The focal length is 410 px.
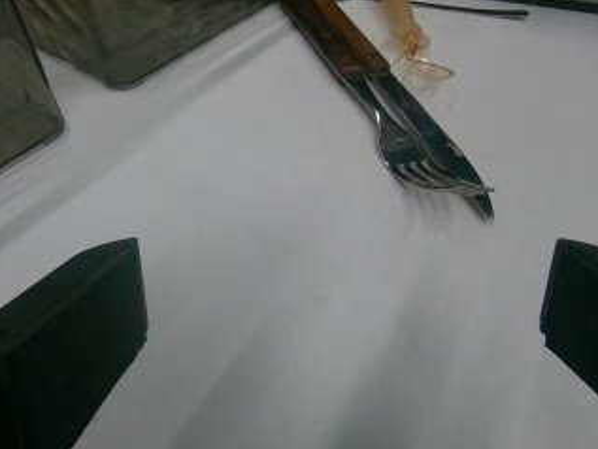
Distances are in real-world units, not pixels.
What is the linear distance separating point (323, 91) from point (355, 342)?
0.461 ft

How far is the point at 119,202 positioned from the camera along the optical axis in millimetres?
164

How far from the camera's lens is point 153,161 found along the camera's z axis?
0.588 feet

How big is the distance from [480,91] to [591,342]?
199mm

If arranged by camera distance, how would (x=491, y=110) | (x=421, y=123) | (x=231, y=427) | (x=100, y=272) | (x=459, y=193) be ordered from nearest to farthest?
(x=100, y=272) → (x=231, y=427) → (x=459, y=193) → (x=421, y=123) → (x=491, y=110)

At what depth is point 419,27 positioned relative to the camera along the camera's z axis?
0.844ft

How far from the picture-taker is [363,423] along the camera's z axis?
0.400 feet

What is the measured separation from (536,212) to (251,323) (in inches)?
5.39

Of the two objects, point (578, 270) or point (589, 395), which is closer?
point (578, 270)

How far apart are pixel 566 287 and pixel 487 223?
0.329 feet

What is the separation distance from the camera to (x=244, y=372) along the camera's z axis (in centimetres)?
12.8

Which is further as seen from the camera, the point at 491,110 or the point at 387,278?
the point at 491,110

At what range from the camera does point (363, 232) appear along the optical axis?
166mm

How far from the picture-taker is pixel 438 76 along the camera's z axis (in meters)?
0.244

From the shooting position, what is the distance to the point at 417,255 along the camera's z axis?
0.162 meters

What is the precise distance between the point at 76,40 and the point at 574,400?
25.2 cm

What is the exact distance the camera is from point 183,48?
0.223 metres

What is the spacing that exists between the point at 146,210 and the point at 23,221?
0.044 meters

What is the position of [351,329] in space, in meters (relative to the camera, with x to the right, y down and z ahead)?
(0.018, 0.036, 0.140)

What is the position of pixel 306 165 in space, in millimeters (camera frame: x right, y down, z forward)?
(3, -27, 187)

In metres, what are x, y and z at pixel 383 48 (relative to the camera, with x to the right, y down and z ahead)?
(0.053, -0.110, 0.254)

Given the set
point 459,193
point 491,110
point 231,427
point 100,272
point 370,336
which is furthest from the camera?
point 491,110

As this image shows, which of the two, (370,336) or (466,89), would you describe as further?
(466,89)
